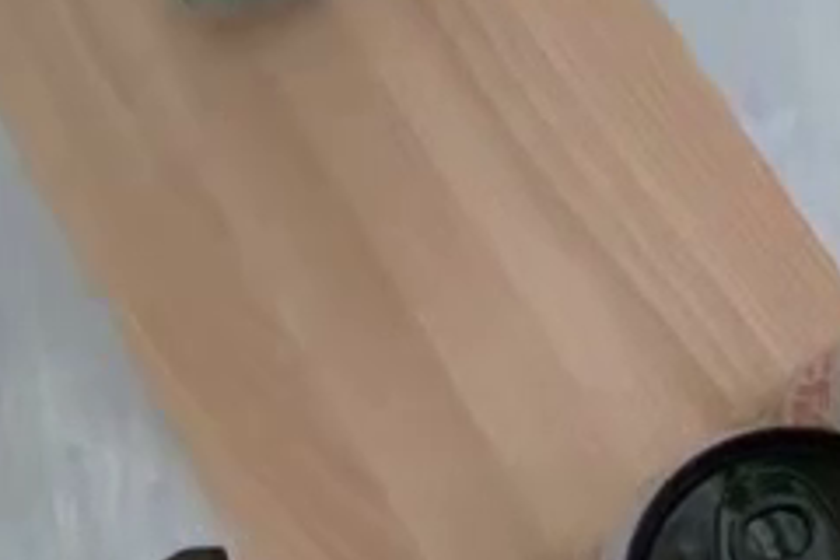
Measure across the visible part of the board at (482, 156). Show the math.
True span ≈ 19.3 cm
Opposite edges: (133, 349), (685, 45)
Span in the image = √((685 − 133)² + (349 − 45)²) = 630 px
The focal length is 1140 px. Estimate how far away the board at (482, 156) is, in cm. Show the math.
Depth = focal length × true span ÷ span in the image = 1140 × 19.3 ÷ 630 = 34.9 cm
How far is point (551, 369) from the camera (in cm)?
33.6
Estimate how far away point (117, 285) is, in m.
0.346
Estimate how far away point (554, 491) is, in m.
0.330
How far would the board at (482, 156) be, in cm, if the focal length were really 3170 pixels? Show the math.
Depth = focal length × true span ÷ span in the image = 3170 × 19.3 ÷ 630 = 97.1 cm
